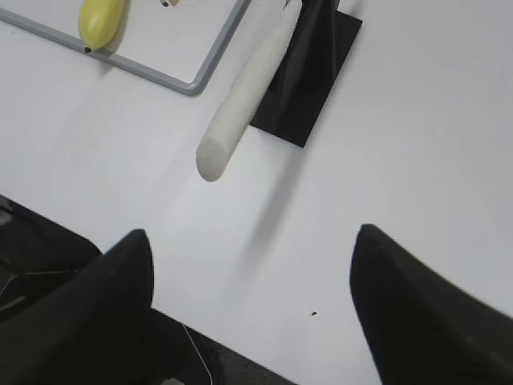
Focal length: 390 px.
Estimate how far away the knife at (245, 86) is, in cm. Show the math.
True size ≈ 1.8 cm
Edges: (235, 81), (263, 96)
Size in the image = √((263 − 235)² + (96 − 81)²) = 32 px
Depth = focal length × true size ÷ size in the image = 390 × 1.8 ÷ 32 = 21.9 cm
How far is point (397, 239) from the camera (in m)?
0.346
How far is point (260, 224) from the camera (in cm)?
34.9
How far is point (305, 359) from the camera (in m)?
0.319
